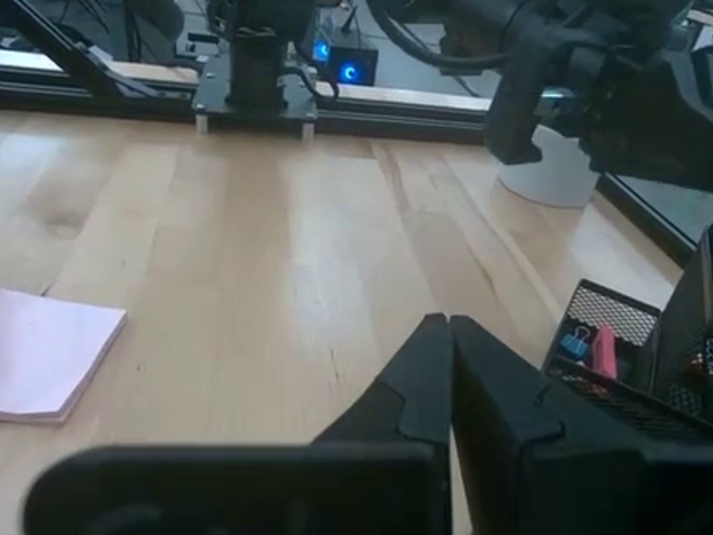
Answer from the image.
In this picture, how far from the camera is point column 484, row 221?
Around 45.4 cm

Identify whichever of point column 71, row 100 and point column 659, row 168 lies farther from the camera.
Point column 71, row 100

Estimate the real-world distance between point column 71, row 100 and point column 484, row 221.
Around 41.5 cm

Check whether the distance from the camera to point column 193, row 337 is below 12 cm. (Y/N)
N

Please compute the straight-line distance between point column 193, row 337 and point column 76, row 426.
Around 7.3 cm

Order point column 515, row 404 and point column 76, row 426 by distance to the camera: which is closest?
Point column 515, row 404

